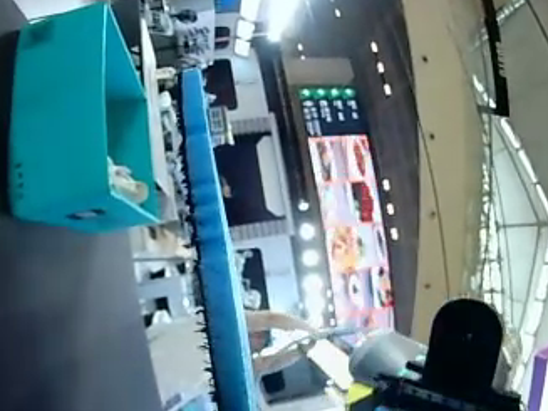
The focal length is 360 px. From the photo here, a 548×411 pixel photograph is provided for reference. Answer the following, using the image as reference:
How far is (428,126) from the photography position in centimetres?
534.1

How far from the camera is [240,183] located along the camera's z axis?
6.883 metres

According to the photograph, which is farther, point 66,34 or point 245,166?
point 245,166

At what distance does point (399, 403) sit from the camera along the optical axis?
9.76 inches

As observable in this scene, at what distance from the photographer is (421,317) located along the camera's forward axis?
5937 mm

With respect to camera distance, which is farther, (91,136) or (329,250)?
(329,250)

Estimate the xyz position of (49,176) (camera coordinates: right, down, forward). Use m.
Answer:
(-0.264, -0.048, 0.365)

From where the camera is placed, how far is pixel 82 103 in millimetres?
381

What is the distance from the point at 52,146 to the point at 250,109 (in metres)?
7.021

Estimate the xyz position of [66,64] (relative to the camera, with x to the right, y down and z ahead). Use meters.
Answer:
(-0.262, -0.203, 0.386)

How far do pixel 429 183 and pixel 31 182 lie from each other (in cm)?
599.3

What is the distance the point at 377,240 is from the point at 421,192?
155.7 centimetres

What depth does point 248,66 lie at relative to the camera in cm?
723.6

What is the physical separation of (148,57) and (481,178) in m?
5.189

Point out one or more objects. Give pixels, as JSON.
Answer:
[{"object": "insole", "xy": [218, 332]}]

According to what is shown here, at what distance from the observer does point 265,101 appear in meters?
7.172

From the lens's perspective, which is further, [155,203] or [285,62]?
[285,62]

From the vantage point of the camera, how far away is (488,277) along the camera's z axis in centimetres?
509.4
